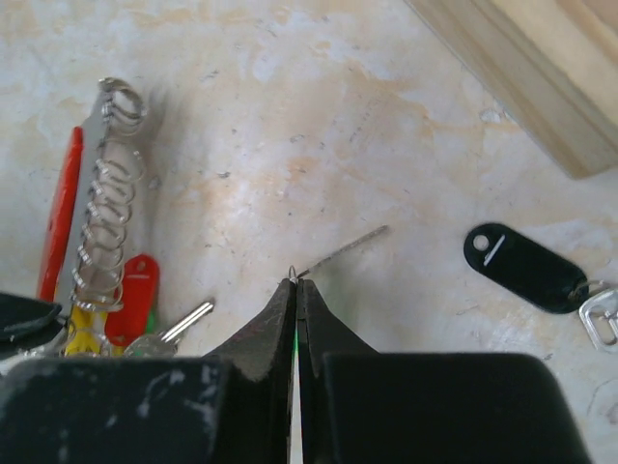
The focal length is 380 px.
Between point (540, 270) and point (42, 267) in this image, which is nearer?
point (540, 270)

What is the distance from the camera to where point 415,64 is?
0.547 feet

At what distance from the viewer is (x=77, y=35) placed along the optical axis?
8.92 inches

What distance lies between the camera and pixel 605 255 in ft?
0.475

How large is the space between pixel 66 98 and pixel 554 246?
0.274 meters

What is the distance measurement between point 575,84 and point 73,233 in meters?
0.202

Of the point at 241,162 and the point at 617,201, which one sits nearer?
the point at 617,201

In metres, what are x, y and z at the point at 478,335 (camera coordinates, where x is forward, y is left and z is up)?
(0.158, -0.071, -0.042)

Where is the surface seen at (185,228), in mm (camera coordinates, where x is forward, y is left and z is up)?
(202, 66, 3)

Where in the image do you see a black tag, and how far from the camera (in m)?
(526, 269), 0.151 m

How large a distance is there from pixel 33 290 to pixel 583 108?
29.3cm

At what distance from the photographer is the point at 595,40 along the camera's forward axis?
0.331 feet

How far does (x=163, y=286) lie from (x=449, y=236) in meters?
0.149

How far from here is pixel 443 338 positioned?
0.533 feet

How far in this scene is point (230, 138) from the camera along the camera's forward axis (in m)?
0.195

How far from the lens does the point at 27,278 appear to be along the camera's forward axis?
0.783ft

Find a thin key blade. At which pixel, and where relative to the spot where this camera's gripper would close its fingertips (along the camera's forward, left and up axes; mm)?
(343,249), offset (27, -20, 13)

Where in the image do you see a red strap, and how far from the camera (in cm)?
(58, 222), 20.7 cm

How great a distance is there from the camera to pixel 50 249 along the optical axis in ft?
0.687

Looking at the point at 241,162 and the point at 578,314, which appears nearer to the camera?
the point at 578,314
